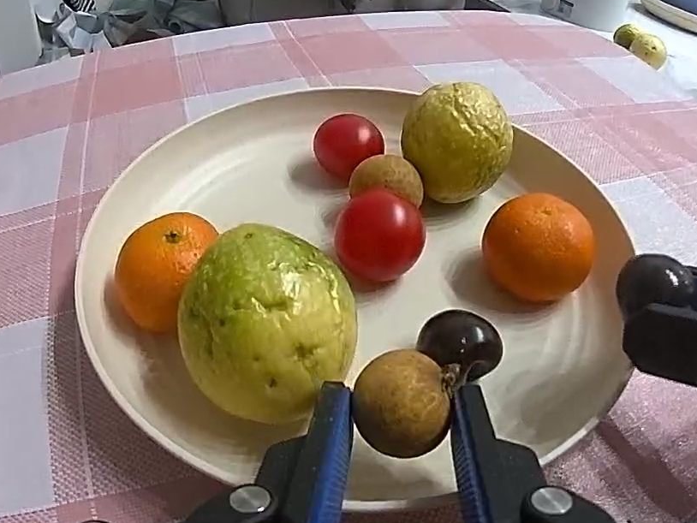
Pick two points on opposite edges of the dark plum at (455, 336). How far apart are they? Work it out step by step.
Real span: about 2.4 cm
Edge pixels: (431, 318), (494, 367)
Span in the image = sqrt((494 - 431)^2 + (367 - 318)^2) = 80 px
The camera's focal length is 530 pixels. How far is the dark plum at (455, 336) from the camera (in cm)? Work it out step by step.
Depth = focal length * real span / span in the image = 530 * 2.4 / 80 = 15.9 cm
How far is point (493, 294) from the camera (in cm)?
18.8
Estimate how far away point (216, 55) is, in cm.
32.3
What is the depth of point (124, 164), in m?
0.23
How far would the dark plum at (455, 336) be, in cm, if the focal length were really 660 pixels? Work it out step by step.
Depth = focal length * real span / span in the image = 660 * 2.4 / 80 = 19.8 cm
